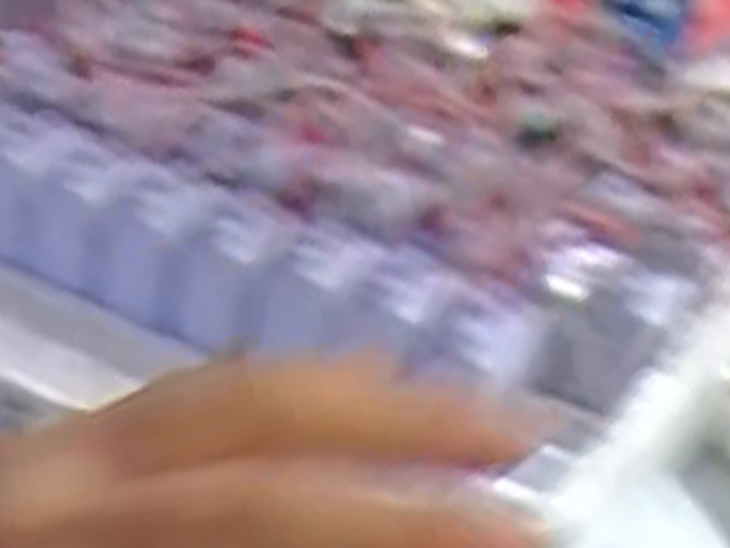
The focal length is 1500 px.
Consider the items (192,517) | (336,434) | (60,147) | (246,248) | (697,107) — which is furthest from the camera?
(697,107)

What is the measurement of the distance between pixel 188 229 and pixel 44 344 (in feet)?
0.186

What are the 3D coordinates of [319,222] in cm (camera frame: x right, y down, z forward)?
(-1.4, -1.6, 47.4)

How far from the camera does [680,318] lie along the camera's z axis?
0.499 m

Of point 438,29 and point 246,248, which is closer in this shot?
point 246,248

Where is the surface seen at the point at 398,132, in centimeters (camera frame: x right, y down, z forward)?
(1.1, -4.8, 51.5)

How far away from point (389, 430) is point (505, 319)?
165 millimetres

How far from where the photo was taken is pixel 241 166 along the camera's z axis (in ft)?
1.539

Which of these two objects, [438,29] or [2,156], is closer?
[2,156]

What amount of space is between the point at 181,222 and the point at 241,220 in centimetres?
1.9

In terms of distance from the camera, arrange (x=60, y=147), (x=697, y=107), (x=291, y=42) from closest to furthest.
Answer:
(x=60, y=147) < (x=697, y=107) < (x=291, y=42)

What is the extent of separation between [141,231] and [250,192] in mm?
36

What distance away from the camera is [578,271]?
469mm

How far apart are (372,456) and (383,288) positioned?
16.6 centimetres

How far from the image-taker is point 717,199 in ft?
1.718

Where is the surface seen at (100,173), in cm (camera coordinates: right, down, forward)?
(-8.6, -3.3, 48.2)

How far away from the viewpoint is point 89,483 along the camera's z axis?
0.241 metres

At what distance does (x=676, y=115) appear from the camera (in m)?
0.557

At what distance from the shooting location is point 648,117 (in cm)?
54.8

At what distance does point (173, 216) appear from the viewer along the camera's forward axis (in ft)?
1.514

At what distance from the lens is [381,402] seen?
266mm

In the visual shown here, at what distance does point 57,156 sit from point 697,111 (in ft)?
0.758

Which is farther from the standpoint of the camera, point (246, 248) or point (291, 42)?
point (291, 42)
